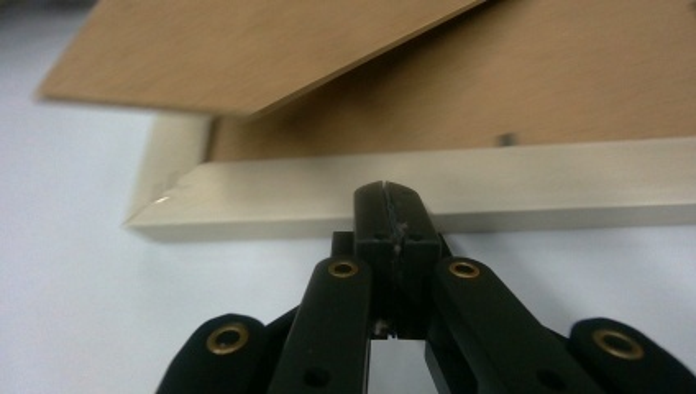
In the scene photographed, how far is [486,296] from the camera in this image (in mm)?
62

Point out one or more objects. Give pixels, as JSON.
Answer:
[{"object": "raised stand", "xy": [247, 50]}]

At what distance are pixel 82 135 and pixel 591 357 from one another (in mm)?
248

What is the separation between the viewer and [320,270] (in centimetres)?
7.1

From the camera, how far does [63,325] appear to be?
155mm

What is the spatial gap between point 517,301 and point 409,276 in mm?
23

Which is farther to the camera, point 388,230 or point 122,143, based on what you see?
point 122,143

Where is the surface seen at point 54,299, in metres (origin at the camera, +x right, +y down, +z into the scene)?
(-0.133, 0.047, 0.161)

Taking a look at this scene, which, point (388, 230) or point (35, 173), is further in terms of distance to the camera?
point (35, 173)

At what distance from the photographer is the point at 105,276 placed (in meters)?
0.163

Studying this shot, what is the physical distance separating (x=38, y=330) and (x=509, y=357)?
19.4cm

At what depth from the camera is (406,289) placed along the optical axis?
0.078 m

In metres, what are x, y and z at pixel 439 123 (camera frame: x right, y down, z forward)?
(0.046, -0.037, 0.179)

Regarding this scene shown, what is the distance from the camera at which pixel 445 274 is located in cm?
6.9

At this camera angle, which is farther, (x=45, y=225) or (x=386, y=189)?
(x=45, y=225)

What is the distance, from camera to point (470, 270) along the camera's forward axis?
72 millimetres

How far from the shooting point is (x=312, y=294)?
0.063 metres
